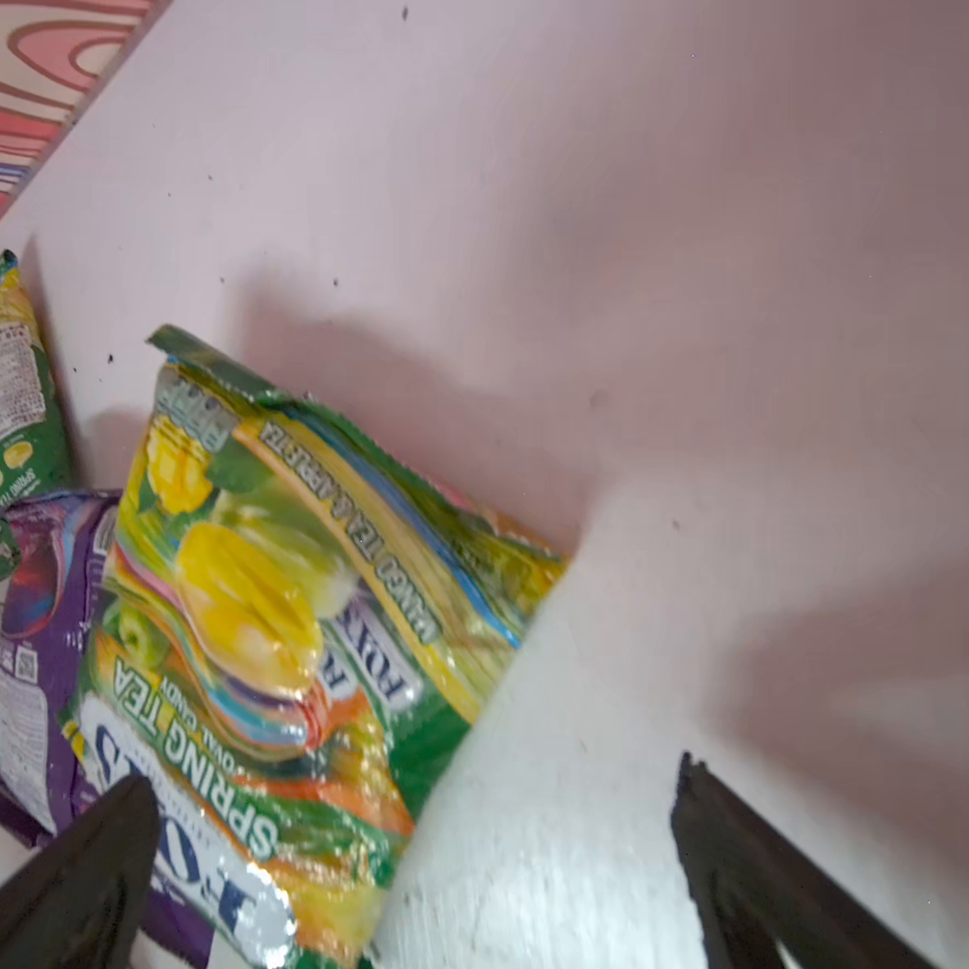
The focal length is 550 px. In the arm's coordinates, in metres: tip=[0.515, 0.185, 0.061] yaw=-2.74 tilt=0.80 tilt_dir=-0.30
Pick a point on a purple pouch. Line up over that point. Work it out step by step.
Purple pouch: at (63, 527)
Spot straight below the gripper: (533, 723)
Offset right in the image ≈ -0.180 m
Offset up in the image ≈ 0.039 m
Image right, in the arm's axes = (cos(yaw), sin(yaw)) = (cos(-2.74), sin(-2.74)) = (-0.920, -0.391)
Image up, in the arm's axes = (-sin(yaw), cos(yaw)) = (0.391, -0.920)
Move = offset right * image right + offset up * image up = -0.180 * (-0.920, -0.391) + 0.039 * (0.391, -0.920) = (0.181, 0.034) m
Goal = tip + move = (0.515, 0.185) + (0.181, 0.034) = (0.696, 0.219) m
Length of the move = sqrt(0.181^2 + 0.034^2) = 0.184 m
Already lined up (within 0.02 m)? 0.184 >= 0.02, so no
